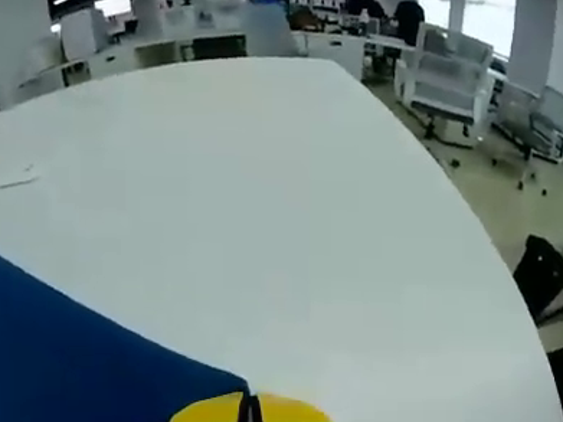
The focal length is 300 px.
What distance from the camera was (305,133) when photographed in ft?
1.080

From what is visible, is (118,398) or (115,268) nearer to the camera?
(118,398)

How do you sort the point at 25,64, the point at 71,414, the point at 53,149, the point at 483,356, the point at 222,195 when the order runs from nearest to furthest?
the point at 71,414
the point at 483,356
the point at 222,195
the point at 53,149
the point at 25,64

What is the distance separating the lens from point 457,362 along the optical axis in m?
0.125

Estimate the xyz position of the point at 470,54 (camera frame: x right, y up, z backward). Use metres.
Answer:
(1.178, 1.024, -1.448)

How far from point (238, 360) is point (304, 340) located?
0.033 meters

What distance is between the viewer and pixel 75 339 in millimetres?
122

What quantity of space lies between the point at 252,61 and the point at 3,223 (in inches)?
26.34

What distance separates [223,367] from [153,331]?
0.138 ft

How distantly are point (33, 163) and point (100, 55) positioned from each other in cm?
204.0

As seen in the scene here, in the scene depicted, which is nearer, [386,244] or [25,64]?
[386,244]

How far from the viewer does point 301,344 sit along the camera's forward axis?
0.440ft

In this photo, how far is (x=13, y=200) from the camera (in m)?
0.236

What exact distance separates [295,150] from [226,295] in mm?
178

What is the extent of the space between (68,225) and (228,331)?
166 mm

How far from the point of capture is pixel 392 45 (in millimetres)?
1885

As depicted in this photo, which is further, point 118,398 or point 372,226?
point 372,226

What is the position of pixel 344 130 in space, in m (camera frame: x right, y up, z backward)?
(0.074, 0.095, -0.344)

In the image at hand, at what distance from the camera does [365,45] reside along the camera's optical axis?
1854mm

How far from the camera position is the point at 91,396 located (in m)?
0.098

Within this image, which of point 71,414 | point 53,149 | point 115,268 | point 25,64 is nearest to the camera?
point 71,414

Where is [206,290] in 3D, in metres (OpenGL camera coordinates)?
(-0.041, -0.043, -0.158)

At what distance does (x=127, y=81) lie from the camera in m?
0.629
